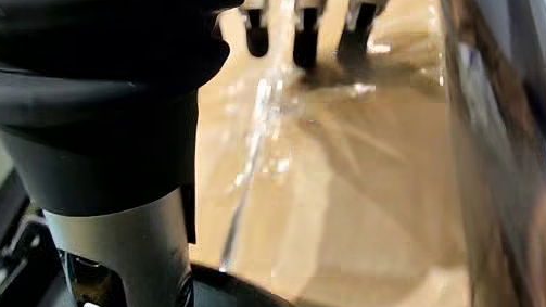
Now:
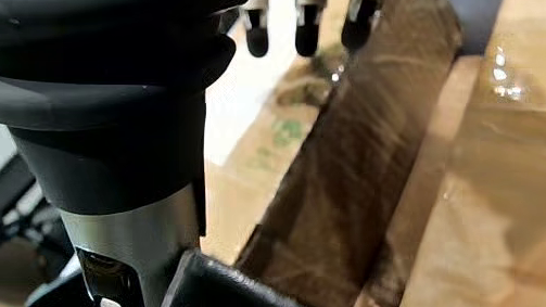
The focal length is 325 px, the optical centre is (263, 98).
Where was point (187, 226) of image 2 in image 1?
on the gripper
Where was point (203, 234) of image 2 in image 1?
on the gripper
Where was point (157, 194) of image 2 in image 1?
on the gripper
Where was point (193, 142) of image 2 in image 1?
on the gripper
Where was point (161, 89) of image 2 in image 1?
on the gripper
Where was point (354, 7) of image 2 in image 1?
on the gripper
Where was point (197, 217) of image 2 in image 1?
on the gripper
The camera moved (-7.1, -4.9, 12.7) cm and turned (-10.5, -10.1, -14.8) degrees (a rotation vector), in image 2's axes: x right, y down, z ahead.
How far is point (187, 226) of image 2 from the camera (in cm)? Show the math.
Same point in image 1: it moves with the camera, so can't triangulate
Depth: about 7.7 cm
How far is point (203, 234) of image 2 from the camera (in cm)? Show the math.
Same point in image 1: it moves with the camera, so can't triangulate
Depth: about 8.6 cm
